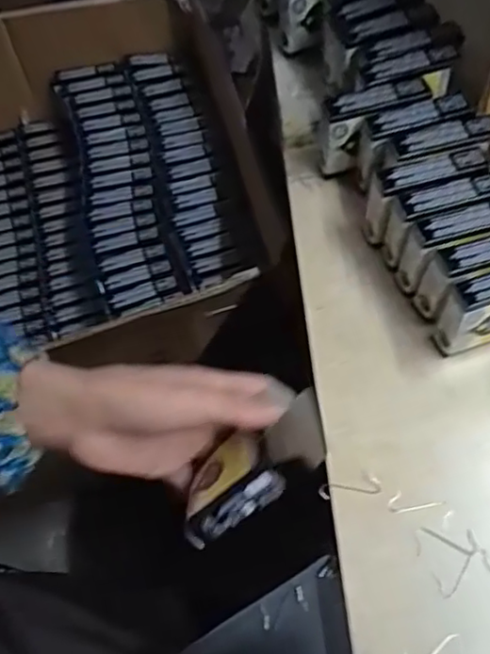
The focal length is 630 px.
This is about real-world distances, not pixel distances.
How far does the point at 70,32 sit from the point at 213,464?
545 mm

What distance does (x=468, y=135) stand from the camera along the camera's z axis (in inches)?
17.02

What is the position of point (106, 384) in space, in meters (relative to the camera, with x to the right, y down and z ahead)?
(-0.079, 0.034, 0.352)

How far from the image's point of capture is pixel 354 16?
49.6cm

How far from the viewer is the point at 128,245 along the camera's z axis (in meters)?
0.613

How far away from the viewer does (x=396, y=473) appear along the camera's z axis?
14.71 inches

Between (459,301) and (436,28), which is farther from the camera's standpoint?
(436,28)

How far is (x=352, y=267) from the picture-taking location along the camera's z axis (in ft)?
1.494

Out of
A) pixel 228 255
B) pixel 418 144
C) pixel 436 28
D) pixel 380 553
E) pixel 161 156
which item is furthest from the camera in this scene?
pixel 161 156

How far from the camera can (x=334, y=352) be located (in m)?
0.413

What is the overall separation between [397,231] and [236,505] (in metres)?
0.205

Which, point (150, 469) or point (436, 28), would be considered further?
point (436, 28)

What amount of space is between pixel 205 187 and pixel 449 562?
0.441 meters

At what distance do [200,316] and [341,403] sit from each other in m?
0.190

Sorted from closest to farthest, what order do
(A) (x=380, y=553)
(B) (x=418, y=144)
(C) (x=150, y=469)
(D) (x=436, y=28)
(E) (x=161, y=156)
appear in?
(A) (x=380, y=553) → (C) (x=150, y=469) → (B) (x=418, y=144) → (D) (x=436, y=28) → (E) (x=161, y=156)

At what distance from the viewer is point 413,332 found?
1.397 ft

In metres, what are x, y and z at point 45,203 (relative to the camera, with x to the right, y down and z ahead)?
(-0.225, -0.136, 0.728)

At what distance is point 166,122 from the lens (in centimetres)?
70.2

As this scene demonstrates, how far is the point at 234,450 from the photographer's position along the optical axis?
0.370 meters

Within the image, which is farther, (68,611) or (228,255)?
(228,255)

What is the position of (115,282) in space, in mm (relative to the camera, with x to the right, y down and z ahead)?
(-120, -39, 589)

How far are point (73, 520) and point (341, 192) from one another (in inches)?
30.85
